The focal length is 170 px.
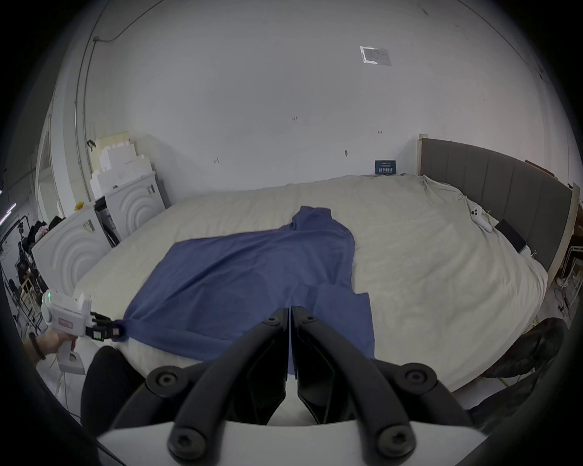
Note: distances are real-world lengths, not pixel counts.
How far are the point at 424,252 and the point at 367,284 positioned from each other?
214mm

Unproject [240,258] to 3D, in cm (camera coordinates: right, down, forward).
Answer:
(-14.1, 7.0, 46.2)

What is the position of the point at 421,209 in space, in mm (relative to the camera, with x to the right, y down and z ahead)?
(527, -96, 568)

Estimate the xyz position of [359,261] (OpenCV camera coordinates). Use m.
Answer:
(0.169, 0.071, 0.405)

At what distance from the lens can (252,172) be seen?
1.241 meters

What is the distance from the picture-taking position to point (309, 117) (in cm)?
101.8

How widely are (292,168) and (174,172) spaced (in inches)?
41.72

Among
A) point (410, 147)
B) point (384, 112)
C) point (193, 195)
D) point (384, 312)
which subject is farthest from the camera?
point (193, 195)

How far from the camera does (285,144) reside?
44.29 inches

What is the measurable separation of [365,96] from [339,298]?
1.313 m

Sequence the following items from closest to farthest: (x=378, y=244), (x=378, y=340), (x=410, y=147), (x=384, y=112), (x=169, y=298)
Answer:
1. (x=378, y=340)
2. (x=169, y=298)
3. (x=378, y=244)
4. (x=384, y=112)
5. (x=410, y=147)

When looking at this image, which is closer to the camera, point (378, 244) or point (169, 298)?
point (169, 298)

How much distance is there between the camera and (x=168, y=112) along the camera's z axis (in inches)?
38.51

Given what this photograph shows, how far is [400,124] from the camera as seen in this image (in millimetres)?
954

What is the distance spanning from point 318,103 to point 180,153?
117.5 cm

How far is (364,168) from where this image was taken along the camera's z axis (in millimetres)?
1162

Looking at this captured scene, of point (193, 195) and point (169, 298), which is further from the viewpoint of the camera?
point (193, 195)

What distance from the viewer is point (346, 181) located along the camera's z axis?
1023 mm

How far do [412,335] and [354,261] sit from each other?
0.228 m

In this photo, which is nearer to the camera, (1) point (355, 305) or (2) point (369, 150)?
(1) point (355, 305)

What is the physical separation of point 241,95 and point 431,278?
1.441 m

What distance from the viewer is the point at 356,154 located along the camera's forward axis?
112.0 centimetres

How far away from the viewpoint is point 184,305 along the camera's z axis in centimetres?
33.6
